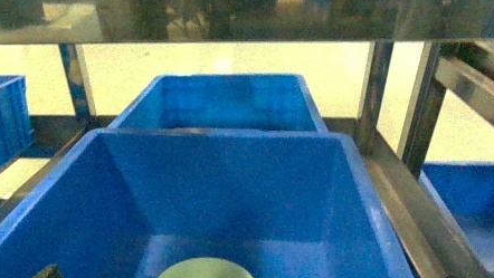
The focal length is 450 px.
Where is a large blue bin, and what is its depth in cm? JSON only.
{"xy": [199, 101], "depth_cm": 103.6}
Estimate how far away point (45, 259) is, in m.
0.467
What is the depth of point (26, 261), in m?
0.429
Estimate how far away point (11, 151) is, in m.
1.016
